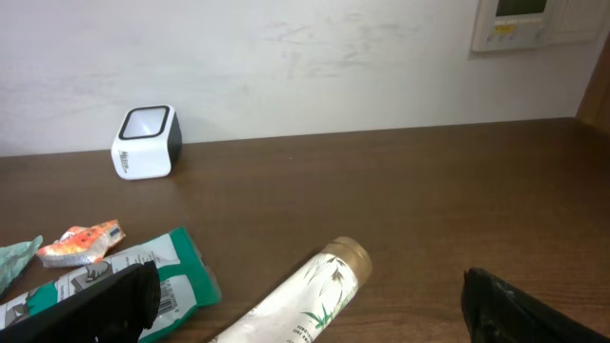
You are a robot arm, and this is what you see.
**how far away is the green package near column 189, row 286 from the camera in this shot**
Approx. 29.1 cm

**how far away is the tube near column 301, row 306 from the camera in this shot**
Approx. 23.5 cm

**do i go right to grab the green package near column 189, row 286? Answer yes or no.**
No

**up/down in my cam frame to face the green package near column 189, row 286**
Down

